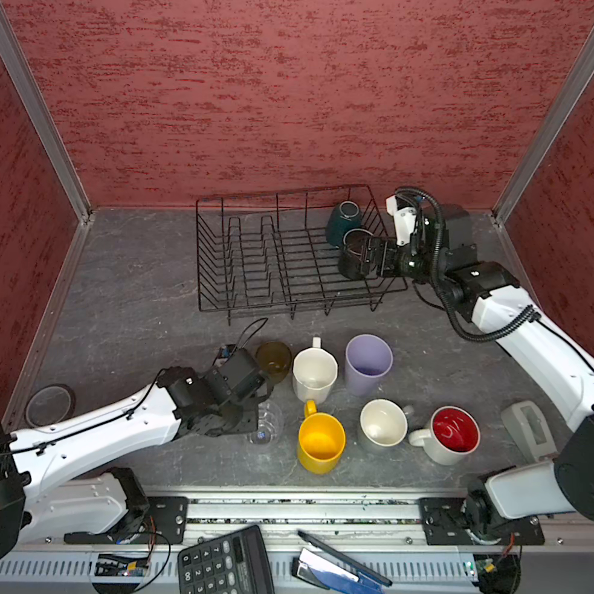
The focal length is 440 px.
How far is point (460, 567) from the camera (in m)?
0.72
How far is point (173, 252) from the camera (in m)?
1.15
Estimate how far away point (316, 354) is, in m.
0.84
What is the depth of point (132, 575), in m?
0.72
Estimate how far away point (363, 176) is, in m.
1.19
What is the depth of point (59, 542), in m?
0.74
